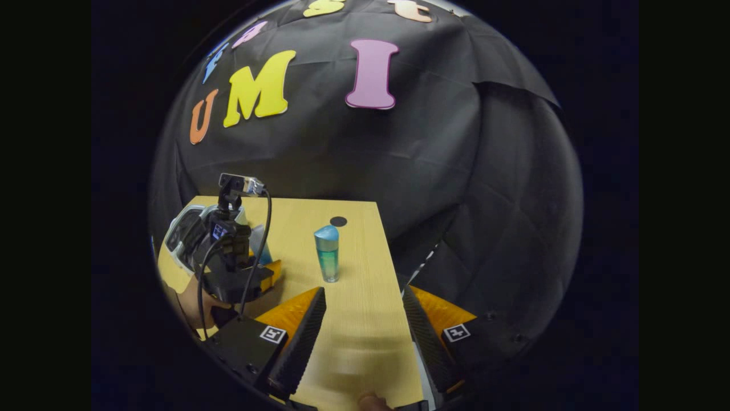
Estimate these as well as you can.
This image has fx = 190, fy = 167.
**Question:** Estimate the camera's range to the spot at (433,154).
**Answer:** 57.4 centimeters

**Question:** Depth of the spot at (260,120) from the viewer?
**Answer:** 45.6 centimeters

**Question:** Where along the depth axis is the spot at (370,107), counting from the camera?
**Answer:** 46.6 centimeters

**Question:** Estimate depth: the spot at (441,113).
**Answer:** 50.9 centimeters

